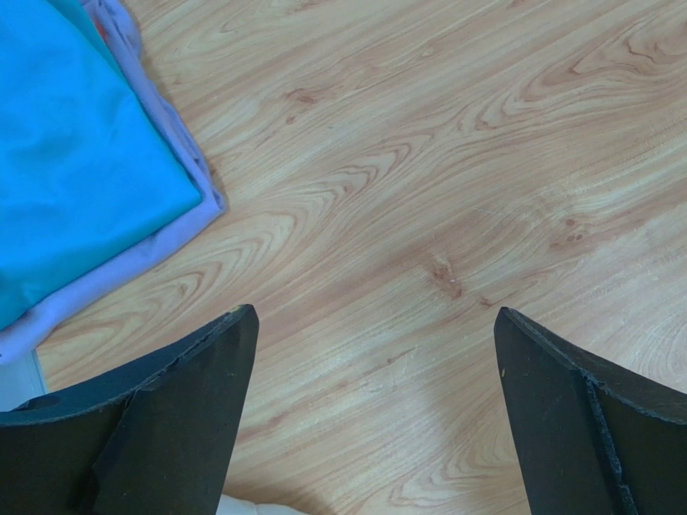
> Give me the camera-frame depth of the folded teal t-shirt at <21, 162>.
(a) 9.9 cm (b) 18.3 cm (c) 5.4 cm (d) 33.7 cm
(d) 33.7 cm
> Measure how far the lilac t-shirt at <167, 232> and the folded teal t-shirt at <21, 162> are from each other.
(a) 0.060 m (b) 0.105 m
(b) 0.105 m
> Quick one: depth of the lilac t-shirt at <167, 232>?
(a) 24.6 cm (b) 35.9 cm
(b) 35.9 cm
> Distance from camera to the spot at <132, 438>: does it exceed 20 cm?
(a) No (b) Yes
(a) No
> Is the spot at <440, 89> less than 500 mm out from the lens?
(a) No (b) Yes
(b) Yes
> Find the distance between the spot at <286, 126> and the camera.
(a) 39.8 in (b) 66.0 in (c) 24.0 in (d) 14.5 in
(d) 14.5 in
